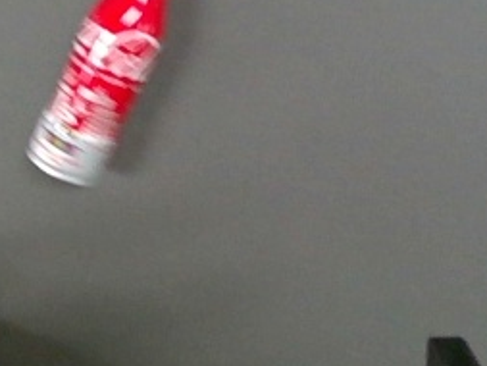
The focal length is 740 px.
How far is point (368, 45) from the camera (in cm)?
53.4
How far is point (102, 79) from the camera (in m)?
0.490
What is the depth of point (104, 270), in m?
0.563
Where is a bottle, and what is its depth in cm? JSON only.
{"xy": [116, 47], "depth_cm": 48.8}
